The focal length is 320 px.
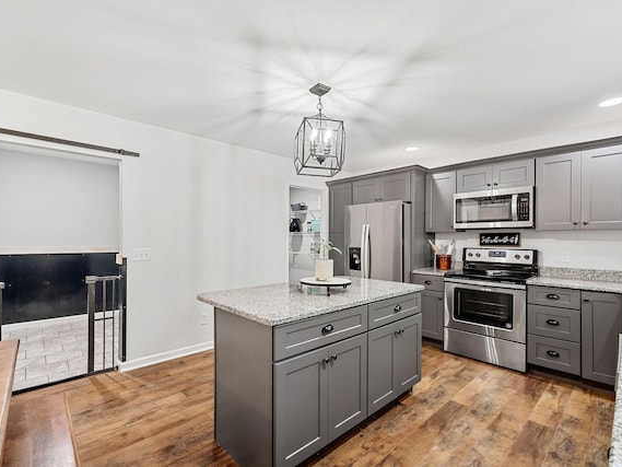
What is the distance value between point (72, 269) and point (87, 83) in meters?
3.68

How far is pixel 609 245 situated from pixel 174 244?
440cm

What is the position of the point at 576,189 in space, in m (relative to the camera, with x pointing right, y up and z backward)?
(2.57, 0.42, -3.21)

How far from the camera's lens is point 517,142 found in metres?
3.79

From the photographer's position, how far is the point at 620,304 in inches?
109

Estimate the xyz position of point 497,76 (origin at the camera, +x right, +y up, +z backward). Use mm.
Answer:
(1291, 1089, -2274)

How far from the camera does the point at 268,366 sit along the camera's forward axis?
163cm

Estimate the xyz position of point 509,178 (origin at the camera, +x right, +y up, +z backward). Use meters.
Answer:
(2.19, 0.60, -3.62)

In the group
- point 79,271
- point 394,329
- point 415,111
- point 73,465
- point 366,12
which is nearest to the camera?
point 73,465

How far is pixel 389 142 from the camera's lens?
151 inches

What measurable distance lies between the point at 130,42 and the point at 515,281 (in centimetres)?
373

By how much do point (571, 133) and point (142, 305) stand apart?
4758 mm

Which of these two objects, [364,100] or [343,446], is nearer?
[343,446]

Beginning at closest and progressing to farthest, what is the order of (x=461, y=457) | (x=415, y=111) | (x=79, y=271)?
(x=461, y=457)
(x=415, y=111)
(x=79, y=271)

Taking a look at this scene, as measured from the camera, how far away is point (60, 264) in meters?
4.78

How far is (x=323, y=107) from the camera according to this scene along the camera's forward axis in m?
2.78

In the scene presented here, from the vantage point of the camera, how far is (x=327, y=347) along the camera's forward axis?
6.19 feet

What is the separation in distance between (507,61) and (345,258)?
3125mm

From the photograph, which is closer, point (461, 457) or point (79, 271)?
point (461, 457)

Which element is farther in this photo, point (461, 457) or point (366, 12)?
point (461, 457)

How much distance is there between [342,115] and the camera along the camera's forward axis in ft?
9.77

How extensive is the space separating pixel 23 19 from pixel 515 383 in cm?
437

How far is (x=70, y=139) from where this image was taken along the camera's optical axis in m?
2.75
